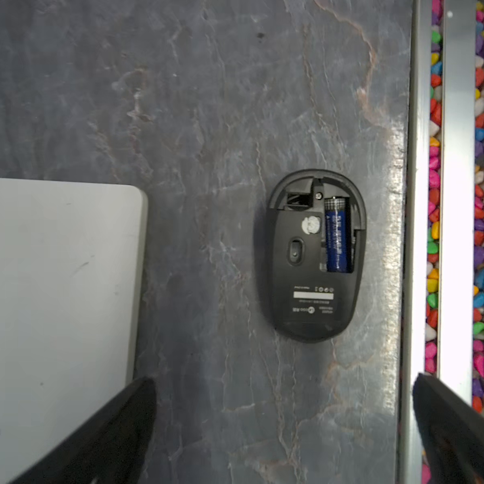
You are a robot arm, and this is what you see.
In the end effector frame, what up/down move lines me up with the black wireless mouse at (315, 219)? Tell me briefly.
Answer:
Estimate: 2.5 cm up.
Relative to where the hand is now, is the black wireless mouse left or right? Answer in a sentence.
Answer:
I'm going with right.
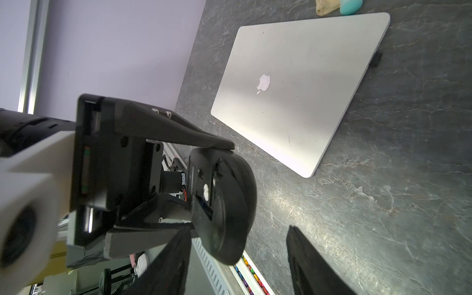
In the end effector frame, what up/down move lines me up with the silver laptop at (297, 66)? Tell me briefly.
Answer:
Estimate: 7.3 cm up.
Relative to where the hand is now, is the silver laptop left or right? Answer in a sentence.
Answer:
I'm going with right.
